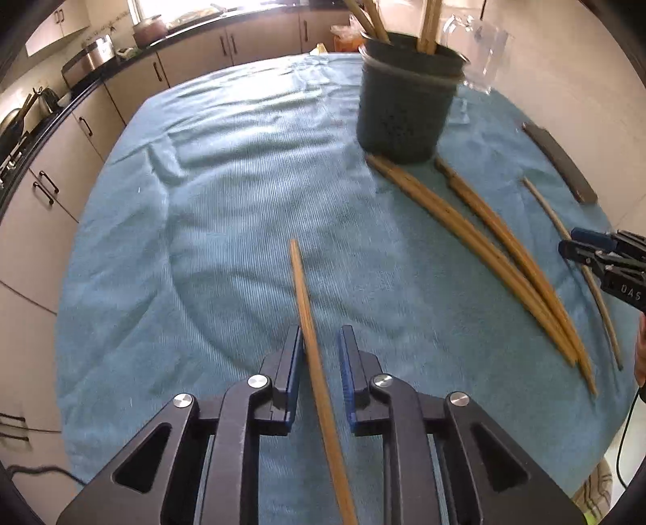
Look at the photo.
what is distance of the spot at pixel <139, 389> to the camera
Use m. Reply in plain English.
Answer:
The spot at pixel <139, 389> sits 0.11 m from the camera.
How far away does the spot at pixel <468, 315> sit from the point where this was shot, in m? Reply in plain English.
Answer:
From where the picture was taken, the spot at pixel <468, 315> is about 0.13 m away.
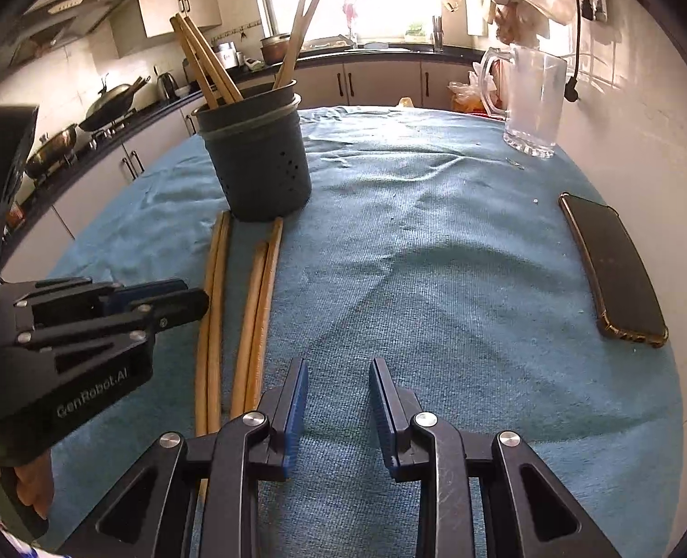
what is distance of the spot at pixel <238, 154> to the camera
Use m. Reply in plain English.
Answer:
The spot at pixel <238, 154> sits 0.17 m from the camera.
How far away does the spot at pixel <541, 432> sit from the point where this was shot, in m? Reply in plain English.
Answer:
From where the picture was taken, the spot at pixel <541, 432> is about 0.09 m away.
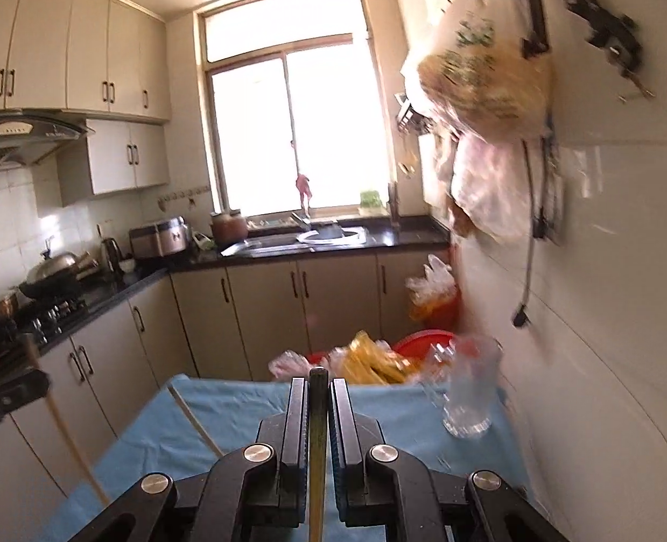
what is distance of the spot at pixel <430, 112> to the camera
Use m. Reply in plain English.
Answer:
The spot at pixel <430, 112> sits 0.57 m from the camera.
How far away does the spot at pixel <50, 184> sit from the point where this was shot, in m? Reply in plain English.
Answer:
From where the picture was taken, the spot at pixel <50, 184> is about 1.28 m away.
